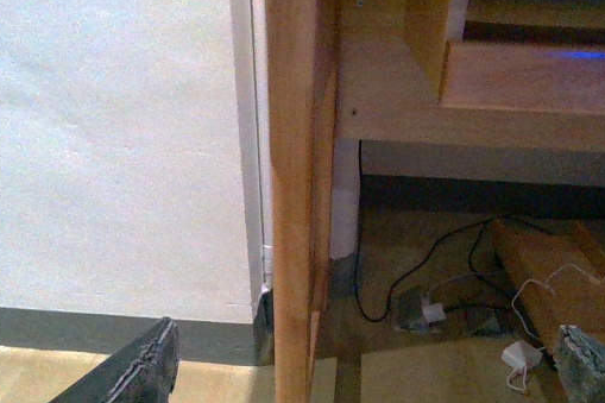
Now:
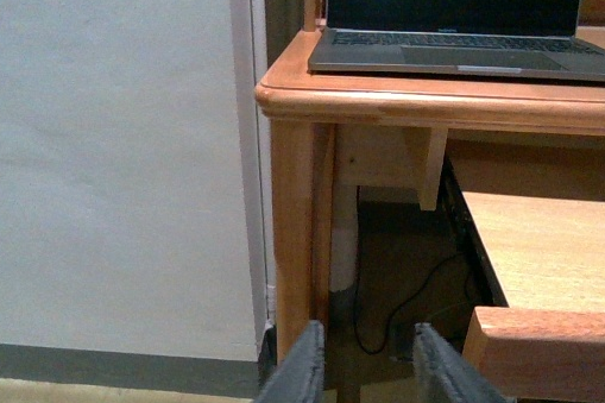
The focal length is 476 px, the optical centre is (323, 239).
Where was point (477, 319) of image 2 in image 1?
moved
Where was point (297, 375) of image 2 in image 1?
on the gripper
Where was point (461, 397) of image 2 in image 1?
on the gripper
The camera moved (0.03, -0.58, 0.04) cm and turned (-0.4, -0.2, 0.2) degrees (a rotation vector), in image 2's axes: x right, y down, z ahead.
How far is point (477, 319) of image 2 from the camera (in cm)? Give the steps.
In image 1: it moved, so can't triangulate
Estimated depth ≈ 23.4 cm
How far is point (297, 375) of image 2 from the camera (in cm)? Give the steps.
In image 1: it moves with the camera, so can't triangulate
Estimated depth ≈ 8.1 cm
